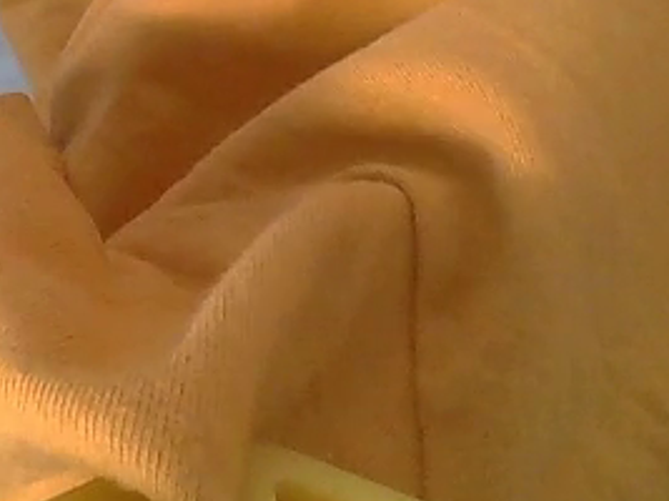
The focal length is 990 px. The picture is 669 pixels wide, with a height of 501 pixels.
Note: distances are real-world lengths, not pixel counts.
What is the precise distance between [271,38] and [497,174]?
0.06 metres

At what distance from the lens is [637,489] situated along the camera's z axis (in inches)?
5.91

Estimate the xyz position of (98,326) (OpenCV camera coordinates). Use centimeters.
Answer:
(-2.2, 0.7, 9.1)

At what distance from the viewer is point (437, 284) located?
13.1 cm

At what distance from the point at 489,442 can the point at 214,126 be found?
2.85 inches

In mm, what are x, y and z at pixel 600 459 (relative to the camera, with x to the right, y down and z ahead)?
(36, 29, 147)

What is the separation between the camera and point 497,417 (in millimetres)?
135

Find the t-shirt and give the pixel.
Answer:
(166,364)

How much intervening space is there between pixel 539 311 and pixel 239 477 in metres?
0.07

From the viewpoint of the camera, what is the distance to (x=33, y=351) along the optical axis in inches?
3.27

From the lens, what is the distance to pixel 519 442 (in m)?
0.14

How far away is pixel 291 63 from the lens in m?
0.17

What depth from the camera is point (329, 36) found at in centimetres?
16.7

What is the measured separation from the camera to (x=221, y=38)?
168 mm
